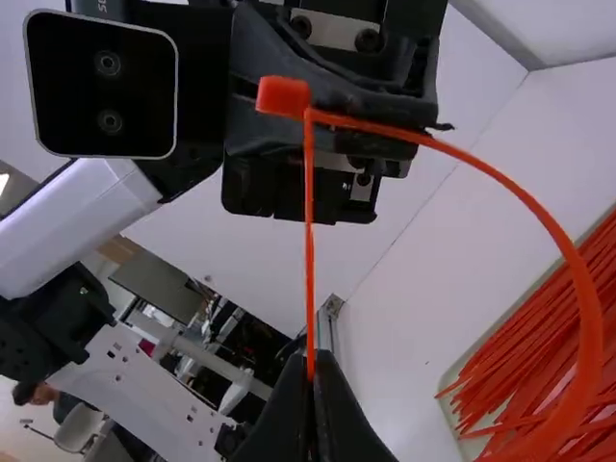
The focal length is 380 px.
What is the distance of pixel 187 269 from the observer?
876mm

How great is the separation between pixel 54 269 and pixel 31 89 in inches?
8.90

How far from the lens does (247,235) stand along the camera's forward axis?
0.847 metres

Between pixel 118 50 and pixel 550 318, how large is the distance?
1.370ft

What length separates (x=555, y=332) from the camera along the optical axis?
35.8 centimetres

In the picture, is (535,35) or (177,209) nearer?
(535,35)

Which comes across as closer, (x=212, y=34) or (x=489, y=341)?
(x=212, y=34)

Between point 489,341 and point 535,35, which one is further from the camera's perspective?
point 535,35

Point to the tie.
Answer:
[540, 217]

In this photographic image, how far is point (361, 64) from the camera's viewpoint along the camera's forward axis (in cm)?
11.5

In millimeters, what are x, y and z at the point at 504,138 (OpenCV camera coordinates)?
(355, -177, 680)

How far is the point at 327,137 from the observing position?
6.5cm

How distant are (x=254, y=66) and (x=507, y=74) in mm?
807

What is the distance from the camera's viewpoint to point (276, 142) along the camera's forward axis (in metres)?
0.094

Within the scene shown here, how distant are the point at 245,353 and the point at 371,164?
2.091 metres

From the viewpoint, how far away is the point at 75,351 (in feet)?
1.090

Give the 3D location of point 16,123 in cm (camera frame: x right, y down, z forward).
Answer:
(-62.1, -23.8, 79.4)

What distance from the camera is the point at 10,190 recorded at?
2.736 meters
